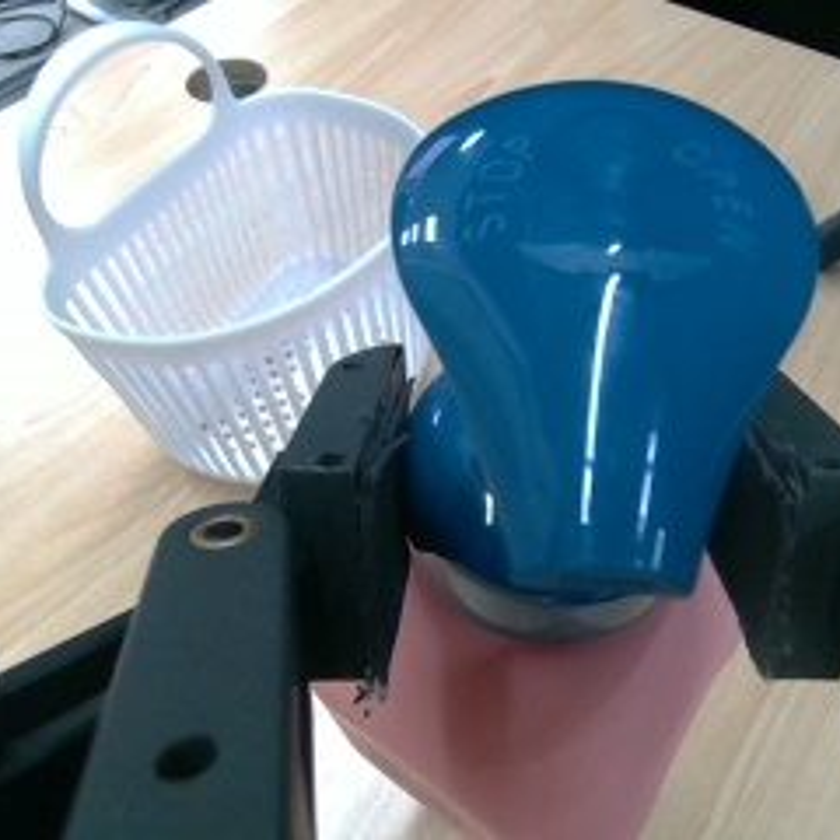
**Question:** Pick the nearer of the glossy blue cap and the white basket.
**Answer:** I'd say the glossy blue cap.

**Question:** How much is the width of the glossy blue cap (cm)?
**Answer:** I'd estimate 3.7 centimetres.

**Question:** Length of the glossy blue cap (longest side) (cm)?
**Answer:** close to 5.4 centimetres

